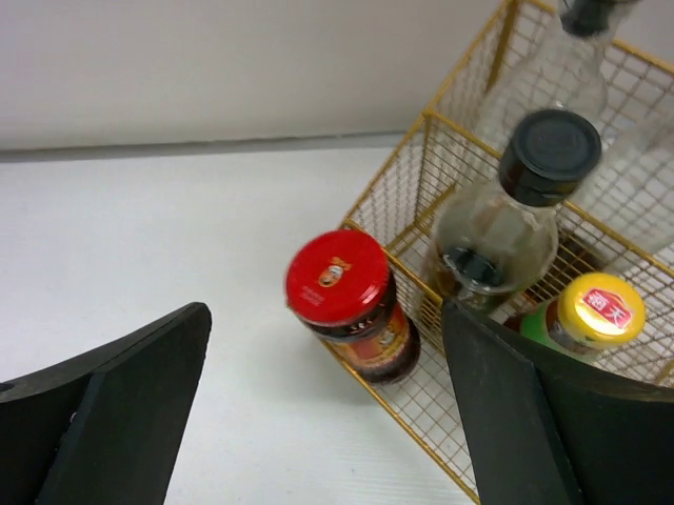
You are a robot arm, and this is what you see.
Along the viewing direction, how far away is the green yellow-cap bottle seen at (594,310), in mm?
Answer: Depth: 177 mm.
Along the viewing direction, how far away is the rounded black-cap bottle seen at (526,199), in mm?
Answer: Depth: 155 mm.
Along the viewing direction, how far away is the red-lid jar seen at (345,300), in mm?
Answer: Depth: 236 mm.
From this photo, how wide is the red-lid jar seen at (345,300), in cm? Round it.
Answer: Approximately 6 cm.
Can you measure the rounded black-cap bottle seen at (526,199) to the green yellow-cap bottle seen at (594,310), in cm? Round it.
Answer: 6 cm
